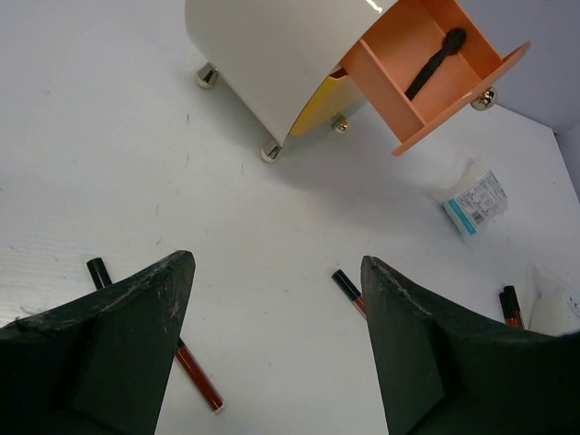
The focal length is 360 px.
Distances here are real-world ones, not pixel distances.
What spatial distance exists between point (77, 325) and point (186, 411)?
279mm

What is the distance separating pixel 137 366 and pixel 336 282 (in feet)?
1.10

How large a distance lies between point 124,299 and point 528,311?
621 mm

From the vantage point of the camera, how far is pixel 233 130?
17.45 inches

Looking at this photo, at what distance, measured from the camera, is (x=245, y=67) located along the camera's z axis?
0.34 meters

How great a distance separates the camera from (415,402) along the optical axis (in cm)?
8.6

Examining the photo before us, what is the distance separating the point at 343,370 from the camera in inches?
15.08

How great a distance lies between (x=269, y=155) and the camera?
0.44 m

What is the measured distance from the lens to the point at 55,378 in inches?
2.55

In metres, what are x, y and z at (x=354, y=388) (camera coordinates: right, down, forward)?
(0.068, 0.182, 0.380)

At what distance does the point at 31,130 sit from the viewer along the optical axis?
0.34 metres

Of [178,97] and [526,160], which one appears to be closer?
[178,97]

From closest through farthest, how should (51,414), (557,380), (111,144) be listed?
1. (557,380)
2. (51,414)
3. (111,144)

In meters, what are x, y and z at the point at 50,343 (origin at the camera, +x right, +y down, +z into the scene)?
(-0.043, 0.022, 0.063)

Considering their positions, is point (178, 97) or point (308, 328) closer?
point (308, 328)

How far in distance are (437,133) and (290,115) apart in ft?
1.29

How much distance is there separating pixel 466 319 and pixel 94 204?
347mm

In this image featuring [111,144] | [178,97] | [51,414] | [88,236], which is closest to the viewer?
[51,414]

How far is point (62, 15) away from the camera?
0.41 metres

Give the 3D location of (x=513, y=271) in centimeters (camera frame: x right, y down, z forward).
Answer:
(35.4, 8.6, 56.7)

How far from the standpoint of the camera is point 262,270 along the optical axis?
388 mm

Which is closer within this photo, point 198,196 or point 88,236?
point 88,236

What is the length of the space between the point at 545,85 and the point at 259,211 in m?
0.68
